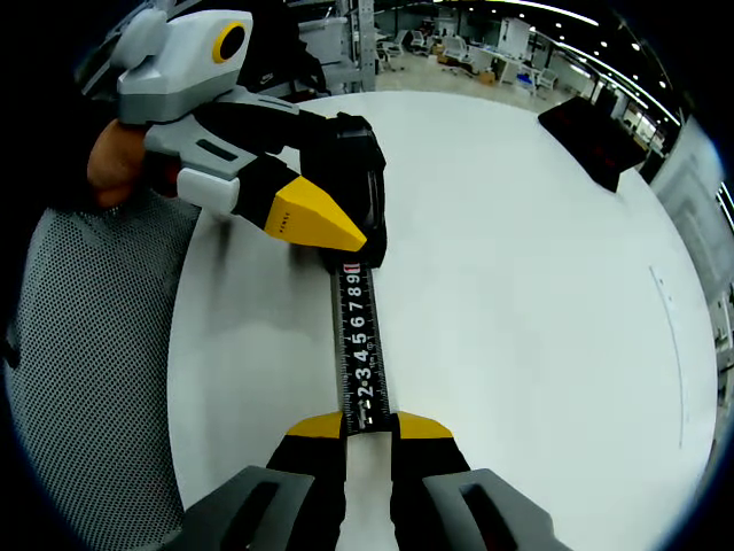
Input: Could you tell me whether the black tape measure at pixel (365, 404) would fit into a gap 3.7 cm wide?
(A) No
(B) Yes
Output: B
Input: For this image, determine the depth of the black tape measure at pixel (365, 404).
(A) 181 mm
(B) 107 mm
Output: B
